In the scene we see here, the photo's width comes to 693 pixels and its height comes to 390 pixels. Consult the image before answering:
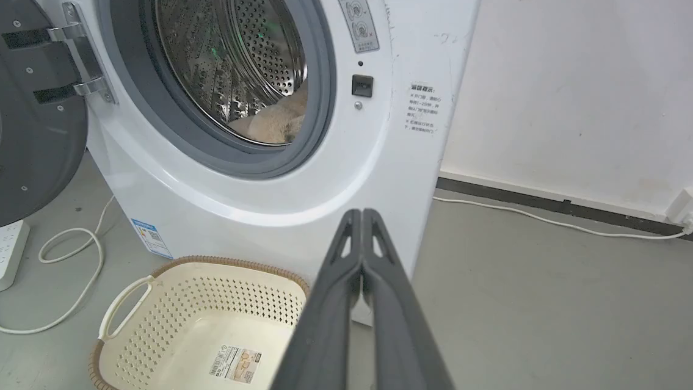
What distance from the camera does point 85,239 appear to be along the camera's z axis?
2.598 ft

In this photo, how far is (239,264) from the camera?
54.5 cm

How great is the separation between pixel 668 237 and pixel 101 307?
1.43m

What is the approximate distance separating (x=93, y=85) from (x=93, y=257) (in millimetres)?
517

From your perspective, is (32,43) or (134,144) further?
(134,144)

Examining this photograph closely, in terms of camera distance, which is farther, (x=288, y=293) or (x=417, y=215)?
(x=288, y=293)

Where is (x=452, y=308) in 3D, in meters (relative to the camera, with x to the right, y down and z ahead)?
(0.230, 0.248, 0.641)

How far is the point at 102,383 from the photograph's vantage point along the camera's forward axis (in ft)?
1.24

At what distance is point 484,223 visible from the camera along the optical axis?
84.5cm

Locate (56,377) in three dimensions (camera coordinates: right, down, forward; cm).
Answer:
(-53.5, 33.7, 52.5)

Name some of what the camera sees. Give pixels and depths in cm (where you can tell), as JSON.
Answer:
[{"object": "plush", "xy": [274, 122], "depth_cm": 55.5}, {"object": "wall socket", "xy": [691, 207]}]

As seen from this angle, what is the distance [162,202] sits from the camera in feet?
1.84

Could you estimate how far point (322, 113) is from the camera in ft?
1.17

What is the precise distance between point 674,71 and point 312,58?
0.80 meters

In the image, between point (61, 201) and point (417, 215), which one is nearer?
point (417, 215)

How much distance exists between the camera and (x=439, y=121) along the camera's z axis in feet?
0.97

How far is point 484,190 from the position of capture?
2.963ft

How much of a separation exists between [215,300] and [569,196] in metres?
0.95
